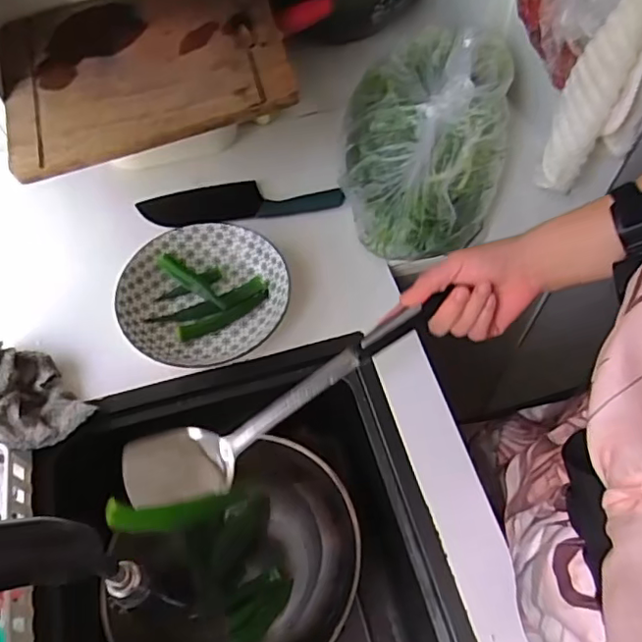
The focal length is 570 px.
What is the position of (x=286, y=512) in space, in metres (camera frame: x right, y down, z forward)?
(-0.046, 0.254, 0.754)

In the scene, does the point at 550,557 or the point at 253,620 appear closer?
the point at 550,557

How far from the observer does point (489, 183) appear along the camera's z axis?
76.1 cm

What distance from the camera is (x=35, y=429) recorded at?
63.3 centimetres

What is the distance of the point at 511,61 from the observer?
834mm

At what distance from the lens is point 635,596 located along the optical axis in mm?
295

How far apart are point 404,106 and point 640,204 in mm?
409

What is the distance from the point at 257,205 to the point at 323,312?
0.590ft

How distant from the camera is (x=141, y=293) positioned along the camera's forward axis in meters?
0.710

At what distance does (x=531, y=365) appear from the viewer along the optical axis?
1.417 meters

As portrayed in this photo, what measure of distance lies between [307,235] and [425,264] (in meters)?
0.172

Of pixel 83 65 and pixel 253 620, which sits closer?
pixel 253 620

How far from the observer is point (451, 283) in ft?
1.752

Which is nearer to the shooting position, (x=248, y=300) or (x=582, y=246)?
(x=582, y=246)

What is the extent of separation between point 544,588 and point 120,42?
84.4 cm

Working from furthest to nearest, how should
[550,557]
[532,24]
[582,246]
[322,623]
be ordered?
[532,24], [322,623], [582,246], [550,557]

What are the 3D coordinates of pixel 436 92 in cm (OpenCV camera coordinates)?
(15.1, -29.7, 75.5)

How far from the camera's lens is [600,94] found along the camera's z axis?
63.3 centimetres

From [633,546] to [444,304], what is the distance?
0.864 ft

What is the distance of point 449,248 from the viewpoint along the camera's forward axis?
2.358ft

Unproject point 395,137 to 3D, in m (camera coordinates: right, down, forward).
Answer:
(0.102, -0.252, 0.797)

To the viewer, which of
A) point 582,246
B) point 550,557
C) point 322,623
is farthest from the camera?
point 322,623

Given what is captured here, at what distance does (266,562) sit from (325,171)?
0.548 meters
